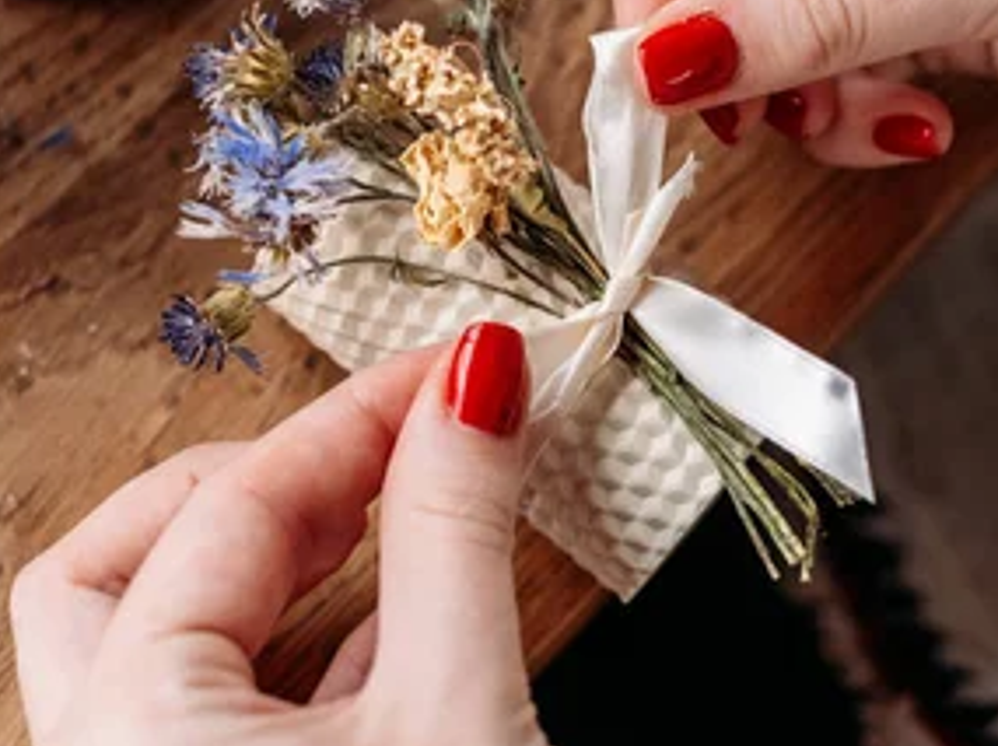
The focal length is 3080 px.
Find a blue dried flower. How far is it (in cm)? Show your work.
Location: (264, 183)
Opposite edges: (197, 169), (341, 197)
Apparent size = sqrt((341 - 197)^2 + (197 - 169)^2) = 147 px
Physical size: about 2.4 cm
Distance from the camera = focal length * physical size / apparent size = 3080 * 2.4 / 147 = 50.3 cm
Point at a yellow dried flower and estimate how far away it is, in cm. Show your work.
Location: (453, 141)
Opposite edges: (411, 26), (488, 229)
Apparent size = sqrt((488 - 411)^2 + (229 - 26)^2) = 217 px
Physical size: about 3.5 cm
Distance from the camera = focal length * physical size / apparent size = 3080 * 3.5 / 217 = 49.7 cm
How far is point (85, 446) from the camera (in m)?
0.560
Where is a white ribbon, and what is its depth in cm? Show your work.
Location: (677, 306)
Opposite edges: (593, 40), (863, 499)
Apparent size = sqrt((863 - 593)^2 + (499 - 40)^2) = 533 px
Physical size: about 8.9 cm
Distance from the camera = focal length * physical size / apparent size = 3080 * 8.9 / 533 = 51.4 cm
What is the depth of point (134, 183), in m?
0.581
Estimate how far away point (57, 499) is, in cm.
55.6
